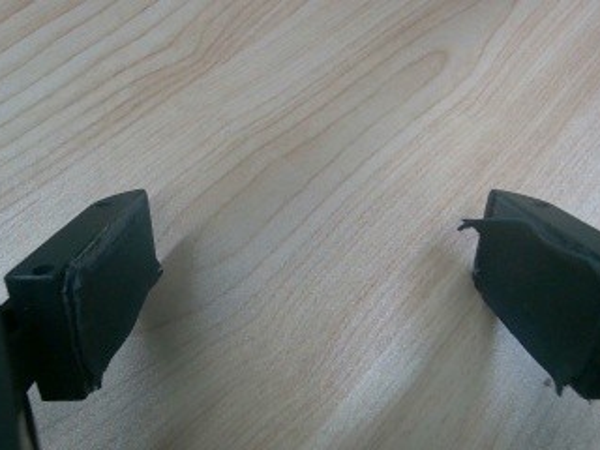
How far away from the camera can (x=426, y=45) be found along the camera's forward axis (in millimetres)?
136

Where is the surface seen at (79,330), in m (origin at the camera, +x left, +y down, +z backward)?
(0.034, 0.016, -0.061)

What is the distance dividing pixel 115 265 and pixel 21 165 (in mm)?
66

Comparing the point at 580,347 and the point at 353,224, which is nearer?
the point at 580,347

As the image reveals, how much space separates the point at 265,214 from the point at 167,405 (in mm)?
52

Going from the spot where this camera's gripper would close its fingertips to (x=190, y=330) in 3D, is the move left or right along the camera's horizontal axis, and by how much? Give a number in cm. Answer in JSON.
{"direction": "left", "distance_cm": 3.3}

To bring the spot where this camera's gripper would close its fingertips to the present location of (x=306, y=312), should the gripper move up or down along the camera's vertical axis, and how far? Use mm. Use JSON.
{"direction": "down", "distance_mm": 19}

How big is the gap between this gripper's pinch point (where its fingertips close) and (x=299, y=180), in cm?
1.6

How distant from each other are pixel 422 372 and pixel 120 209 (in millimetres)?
76

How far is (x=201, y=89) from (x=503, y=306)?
0.334ft

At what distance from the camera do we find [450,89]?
129mm

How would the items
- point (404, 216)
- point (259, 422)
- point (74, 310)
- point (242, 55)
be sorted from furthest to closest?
1. point (242, 55)
2. point (404, 216)
3. point (259, 422)
4. point (74, 310)

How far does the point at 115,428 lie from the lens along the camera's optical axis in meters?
0.088

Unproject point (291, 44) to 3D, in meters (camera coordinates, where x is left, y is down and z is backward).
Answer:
(0.003, -0.060, -0.134)

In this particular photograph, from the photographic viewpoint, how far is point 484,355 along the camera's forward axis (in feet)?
0.320

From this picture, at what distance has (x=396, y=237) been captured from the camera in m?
0.109

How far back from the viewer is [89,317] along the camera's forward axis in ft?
0.208

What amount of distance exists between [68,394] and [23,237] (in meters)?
0.059

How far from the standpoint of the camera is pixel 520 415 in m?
0.093

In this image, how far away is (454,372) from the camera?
0.096 m

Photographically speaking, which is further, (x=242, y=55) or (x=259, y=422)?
(x=242, y=55)

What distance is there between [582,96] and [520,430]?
4.03 inches

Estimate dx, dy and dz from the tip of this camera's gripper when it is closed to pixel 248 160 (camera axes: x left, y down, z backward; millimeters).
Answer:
(21, -20, -4)

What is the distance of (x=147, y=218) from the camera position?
0.084 metres

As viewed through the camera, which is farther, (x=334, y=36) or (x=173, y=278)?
(x=334, y=36)

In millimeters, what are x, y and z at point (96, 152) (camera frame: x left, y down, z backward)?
(59, -21, -115)

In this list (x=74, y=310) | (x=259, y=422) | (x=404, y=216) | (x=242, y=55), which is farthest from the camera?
(x=242, y=55)
